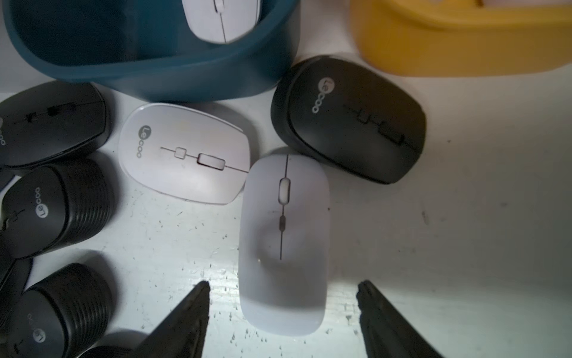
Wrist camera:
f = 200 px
(1) Poking the yellow box at <416, 38> so it moves away from the image's vertical centre line: left or right side?
Solution: left
(2) Which vertical edge of the frame is not the closest one to the teal storage box at <128, 45>, left or right?
Solution: right
